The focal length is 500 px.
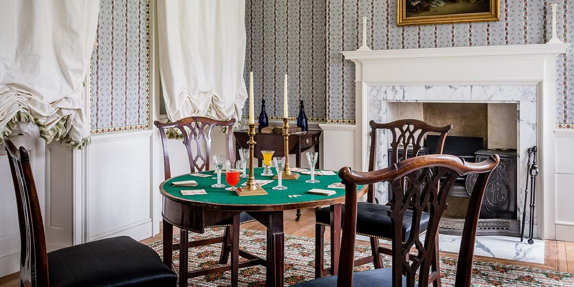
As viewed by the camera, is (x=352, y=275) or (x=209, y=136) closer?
(x=352, y=275)

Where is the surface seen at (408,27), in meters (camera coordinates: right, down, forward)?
(1.00, -0.96, 4.14)

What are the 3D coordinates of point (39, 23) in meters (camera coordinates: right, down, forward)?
(-1.39, -0.68, 2.83)

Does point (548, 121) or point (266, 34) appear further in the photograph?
point (266, 34)

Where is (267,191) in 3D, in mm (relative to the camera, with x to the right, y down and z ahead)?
(-87, 217, 2268)

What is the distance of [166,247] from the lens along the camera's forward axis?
8.17 ft

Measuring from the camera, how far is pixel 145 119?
154 inches

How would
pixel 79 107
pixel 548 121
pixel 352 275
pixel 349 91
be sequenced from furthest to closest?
pixel 349 91
pixel 548 121
pixel 79 107
pixel 352 275

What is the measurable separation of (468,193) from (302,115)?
1609 millimetres

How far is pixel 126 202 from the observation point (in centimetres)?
372

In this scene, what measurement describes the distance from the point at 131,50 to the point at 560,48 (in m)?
3.11

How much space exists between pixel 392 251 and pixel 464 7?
9.82 feet

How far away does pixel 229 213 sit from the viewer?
2082 mm

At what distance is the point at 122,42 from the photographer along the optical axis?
3.59m

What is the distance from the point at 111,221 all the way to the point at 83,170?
47cm

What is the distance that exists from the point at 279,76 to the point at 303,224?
156cm

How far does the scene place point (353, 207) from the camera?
1.44 meters

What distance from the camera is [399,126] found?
2982mm

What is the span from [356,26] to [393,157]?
1737 mm

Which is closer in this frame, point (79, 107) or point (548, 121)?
point (79, 107)

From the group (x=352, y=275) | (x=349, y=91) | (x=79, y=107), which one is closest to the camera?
(x=352, y=275)

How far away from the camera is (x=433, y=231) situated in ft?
5.15

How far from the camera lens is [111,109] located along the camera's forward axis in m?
3.54
